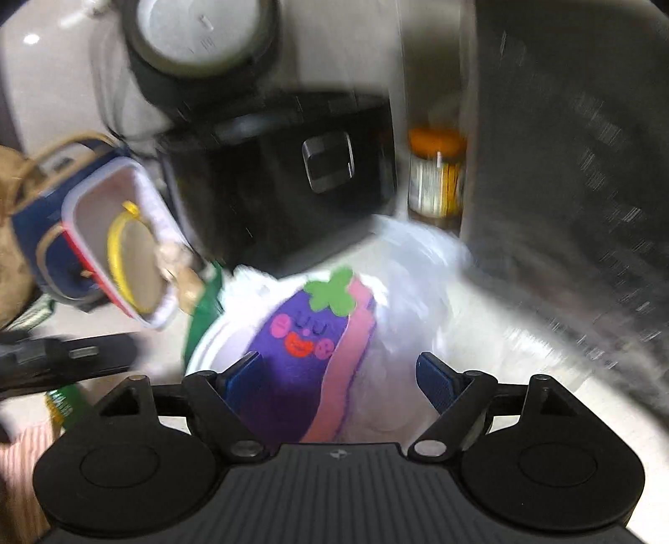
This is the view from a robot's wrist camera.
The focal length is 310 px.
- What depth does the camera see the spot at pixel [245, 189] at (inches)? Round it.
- Around 10 inches
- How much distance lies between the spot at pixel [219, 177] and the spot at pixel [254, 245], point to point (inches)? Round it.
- Around 3 inches
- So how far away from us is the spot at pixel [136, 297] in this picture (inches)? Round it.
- Around 11 inches
